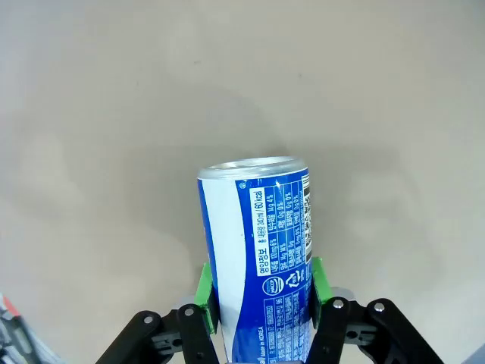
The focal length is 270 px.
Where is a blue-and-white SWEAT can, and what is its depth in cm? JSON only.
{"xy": [255, 200], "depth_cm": 9.6}
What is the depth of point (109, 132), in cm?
15.0
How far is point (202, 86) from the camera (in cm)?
14.0
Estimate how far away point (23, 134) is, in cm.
15.7
